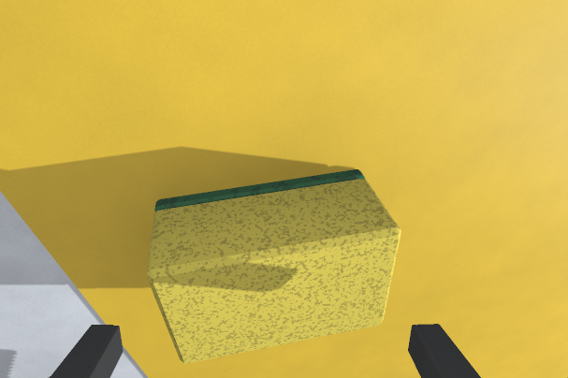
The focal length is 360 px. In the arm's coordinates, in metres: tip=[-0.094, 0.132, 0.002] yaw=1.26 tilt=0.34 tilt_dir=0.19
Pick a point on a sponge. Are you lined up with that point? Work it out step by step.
Sponge: at (271, 263)
Going straight down, the gripper lands at: (259, 301)
Offset right in the picture ≈ 0.004 m
Offset up in the picture ≈ 0.019 m
Picture right, in the arm's axes = (cos(yaw), sin(yaw)) = (cos(1.26), sin(1.26)) = (0.306, 0.952)
Picture up, in the arm's axes = (-sin(yaw), cos(yaw)) = (-0.952, 0.306)
Move = offset right × picture right + offset up × picture up = 0.004 × (0.306, 0.952) + 0.019 × (-0.952, 0.306) = (-0.017, 0.010) m
New position = tip + move = (-0.094, 0.132) + (-0.017, 0.010) = (-0.111, 0.142) m
Length of the move = √((-0.017)² + 0.010²) = 0.01972 m
Lined up (within 0.02 m)? 0.01972 < 0.02, so yes
